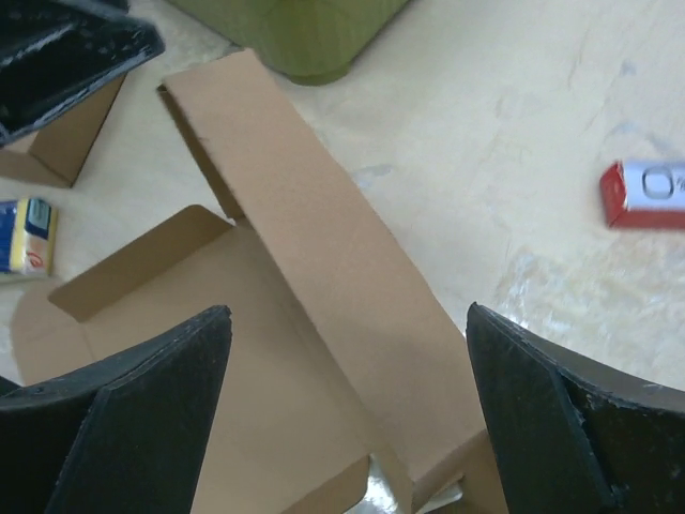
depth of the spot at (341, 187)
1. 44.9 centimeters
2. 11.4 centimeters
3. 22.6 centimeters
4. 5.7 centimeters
3
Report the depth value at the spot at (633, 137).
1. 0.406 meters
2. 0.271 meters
1
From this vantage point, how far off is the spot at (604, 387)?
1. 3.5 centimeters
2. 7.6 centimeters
2
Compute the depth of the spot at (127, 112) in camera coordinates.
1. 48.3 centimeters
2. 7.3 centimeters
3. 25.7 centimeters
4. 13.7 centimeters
1
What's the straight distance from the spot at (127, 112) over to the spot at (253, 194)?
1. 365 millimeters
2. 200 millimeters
1
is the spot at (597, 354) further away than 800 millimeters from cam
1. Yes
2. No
2
